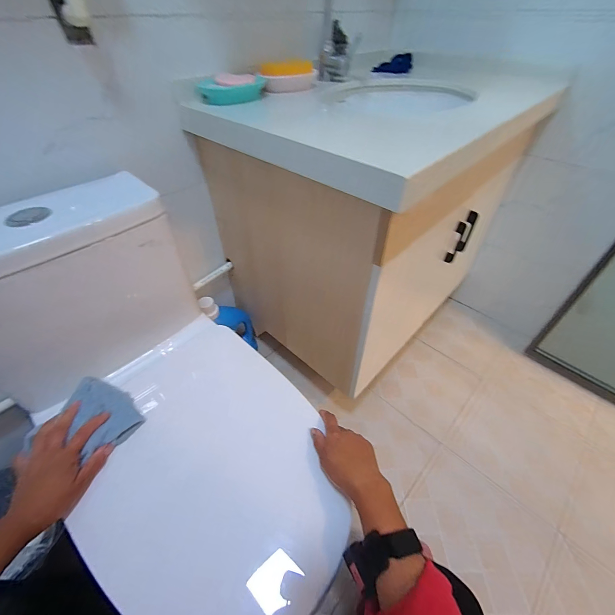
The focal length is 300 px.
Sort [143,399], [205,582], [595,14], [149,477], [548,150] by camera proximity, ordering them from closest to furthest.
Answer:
[205,582] → [149,477] → [143,399] → [595,14] → [548,150]

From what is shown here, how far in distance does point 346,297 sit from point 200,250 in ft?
1.581

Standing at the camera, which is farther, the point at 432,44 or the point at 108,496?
the point at 432,44

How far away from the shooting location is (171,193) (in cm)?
73.9

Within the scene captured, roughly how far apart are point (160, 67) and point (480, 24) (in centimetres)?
88.9

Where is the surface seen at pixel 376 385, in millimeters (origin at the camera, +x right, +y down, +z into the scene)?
(233, 266, 1019)

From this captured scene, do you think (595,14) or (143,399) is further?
(595,14)

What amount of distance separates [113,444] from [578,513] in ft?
3.518

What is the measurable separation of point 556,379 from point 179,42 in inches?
56.28

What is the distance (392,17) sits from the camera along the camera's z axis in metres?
0.928

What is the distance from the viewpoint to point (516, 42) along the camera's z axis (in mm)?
838

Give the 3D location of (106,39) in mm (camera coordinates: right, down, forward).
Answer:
(-346, -462, 518)

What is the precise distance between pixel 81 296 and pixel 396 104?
3.165 feet

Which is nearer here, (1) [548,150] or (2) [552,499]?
(2) [552,499]

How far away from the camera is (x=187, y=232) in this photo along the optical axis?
0.813m

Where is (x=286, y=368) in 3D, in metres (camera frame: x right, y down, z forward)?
(-0.076, 0.219, 1.077)

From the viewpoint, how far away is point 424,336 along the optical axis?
49.77 inches

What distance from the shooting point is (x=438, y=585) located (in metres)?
0.301

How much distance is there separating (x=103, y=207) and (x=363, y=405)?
32.93 inches

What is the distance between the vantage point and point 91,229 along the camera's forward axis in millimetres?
454

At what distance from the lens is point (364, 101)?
0.878 meters

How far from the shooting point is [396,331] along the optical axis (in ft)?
2.800

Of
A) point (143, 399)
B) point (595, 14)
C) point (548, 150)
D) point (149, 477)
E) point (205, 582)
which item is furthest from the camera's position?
point (548, 150)
